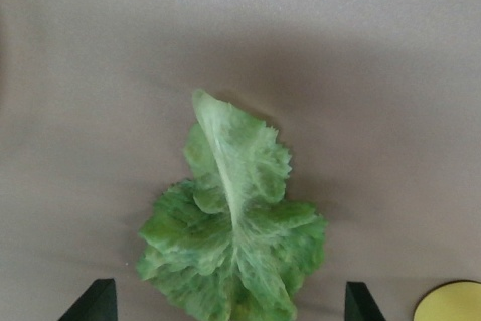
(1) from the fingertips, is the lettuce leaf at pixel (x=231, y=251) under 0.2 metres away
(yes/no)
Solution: Yes
